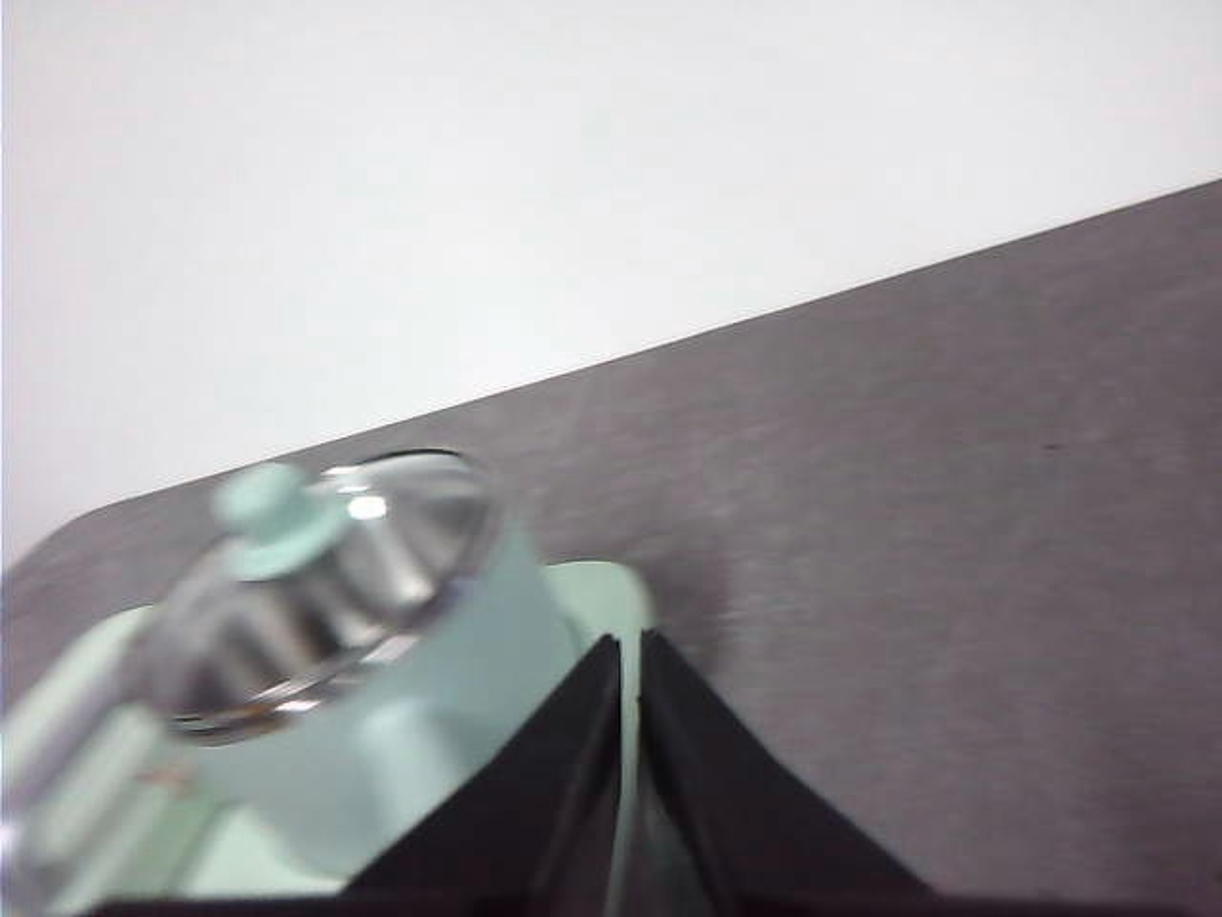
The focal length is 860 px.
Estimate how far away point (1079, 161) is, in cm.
64.8
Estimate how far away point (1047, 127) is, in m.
0.639
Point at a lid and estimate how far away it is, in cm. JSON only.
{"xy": [333, 572], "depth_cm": 33.5}
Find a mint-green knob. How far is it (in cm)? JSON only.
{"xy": [281, 524], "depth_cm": 31.7}
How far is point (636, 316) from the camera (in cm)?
77.9
